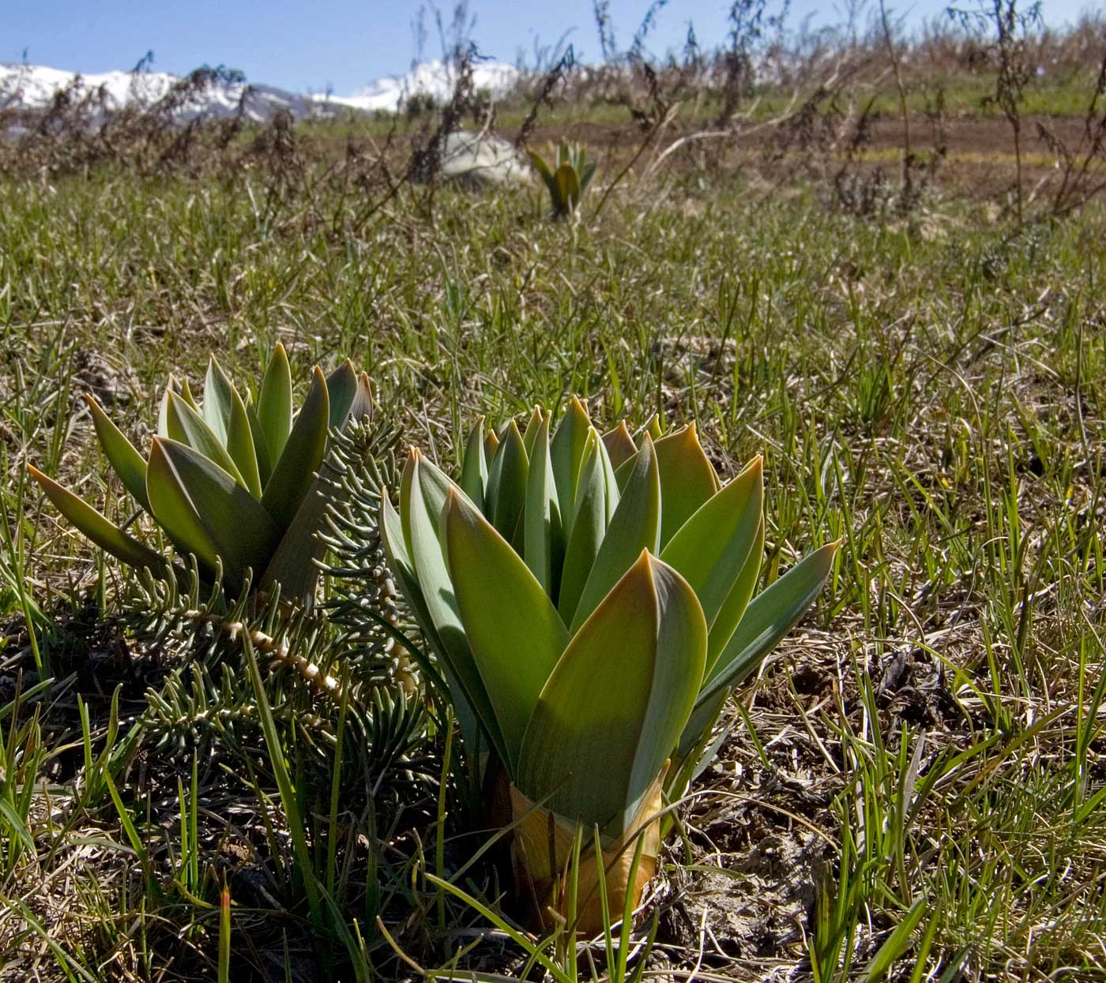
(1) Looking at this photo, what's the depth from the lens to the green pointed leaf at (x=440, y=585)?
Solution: Approx. 59.9 centimetres
